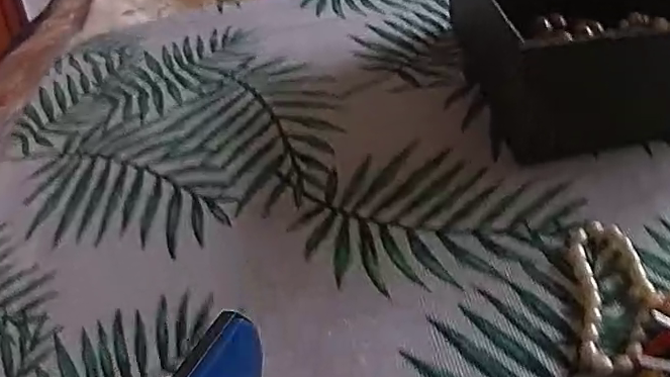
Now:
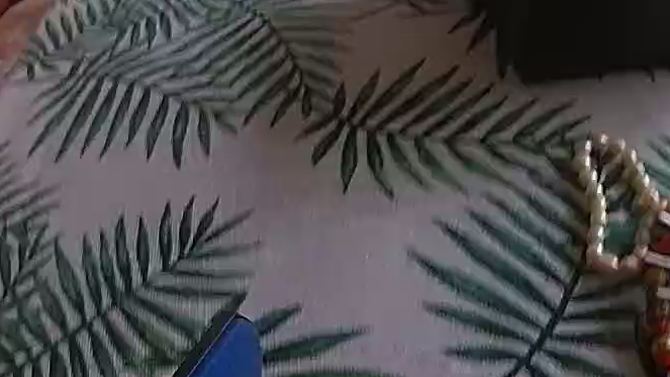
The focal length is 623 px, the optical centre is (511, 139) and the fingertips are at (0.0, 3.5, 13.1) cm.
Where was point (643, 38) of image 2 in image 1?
[639, 113]
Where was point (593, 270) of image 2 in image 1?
[587, 369]
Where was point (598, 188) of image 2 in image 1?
[593, 281]
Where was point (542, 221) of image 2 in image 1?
[535, 318]
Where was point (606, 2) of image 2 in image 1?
[601, 79]
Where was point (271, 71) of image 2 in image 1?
[263, 152]
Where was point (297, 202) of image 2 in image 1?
[291, 299]
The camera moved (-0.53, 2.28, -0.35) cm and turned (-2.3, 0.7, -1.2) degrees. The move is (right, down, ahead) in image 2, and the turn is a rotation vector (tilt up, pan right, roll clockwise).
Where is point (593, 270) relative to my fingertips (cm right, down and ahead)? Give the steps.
Same point in image 1: (587, 369)
Lens distortion: too large to triangulate
Depth: about 18.2 cm
Right of the camera = (x - centre x) * depth / focal length = (593 - 511) * 18.2 / 623 = 2.4 cm
Down from the camera = (y - centre y) * depth / focal length = (270 - 139) * 18.2 / 623 = 3.8 cm
From the fingertips = (right, down, depth) - fingertips = (2.4, 3.8, 18.2) - (0.0, 3.5, 13.1) = (2.4, 0.3, 5.1) cm
Would the fingertips close on that exact spot? no
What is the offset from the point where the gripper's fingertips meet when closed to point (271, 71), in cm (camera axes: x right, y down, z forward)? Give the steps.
Same point in image 1: (263, 152)
Lens distortion: too large to triangulate
Depth: about 25.4 cm
Right of the camera: about -10.4 cm
Down from the camera: about -2.9 cm
From the fingertips = (right, down, depth) - fingertips = (-10.4, -2.9, 25.4) - (0.0, 3.5, 13.1) = (-10.4, -6.4, 12.3) cm
Would the fingertips close on that exact spot? no
